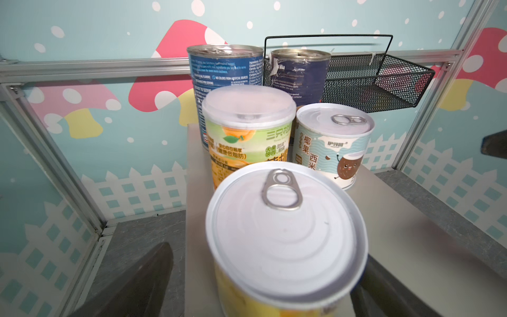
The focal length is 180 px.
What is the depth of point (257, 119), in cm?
12.1
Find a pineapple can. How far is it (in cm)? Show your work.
Location: (285, 236)
Endpoints: (206, 239), (367, 239)
Apparent span = 367 - 206 = 161 px
Physical span: about 7.0 cm
Depth = focal length * physical span / apparent span = 180 * 7.0 / 161 = 7.8 cm
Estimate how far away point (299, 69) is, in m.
0.201
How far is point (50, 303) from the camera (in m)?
0.409
